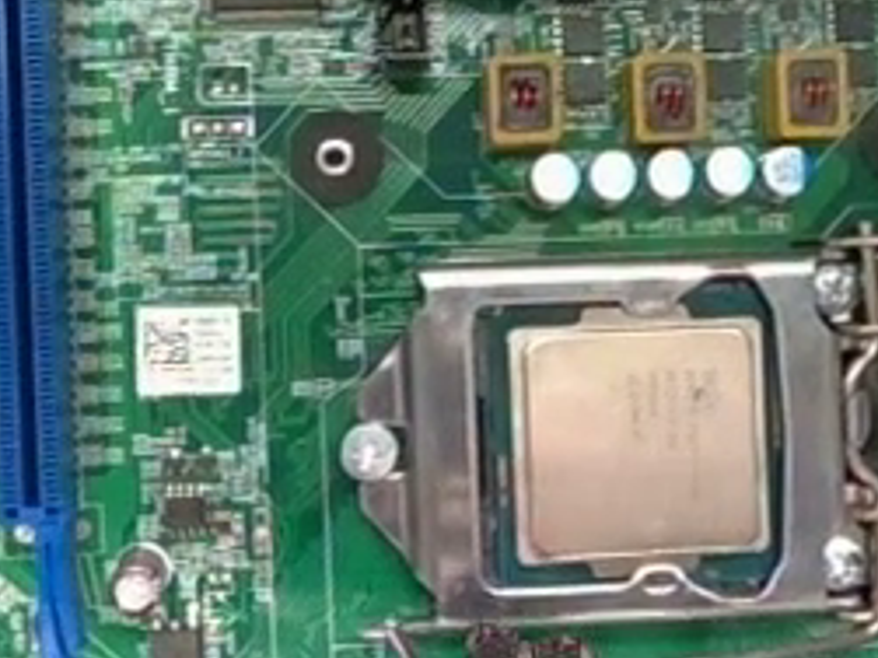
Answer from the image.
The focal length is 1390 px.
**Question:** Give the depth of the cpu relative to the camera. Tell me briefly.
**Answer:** About 17.6 cm.

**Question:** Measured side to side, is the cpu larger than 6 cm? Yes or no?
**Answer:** No

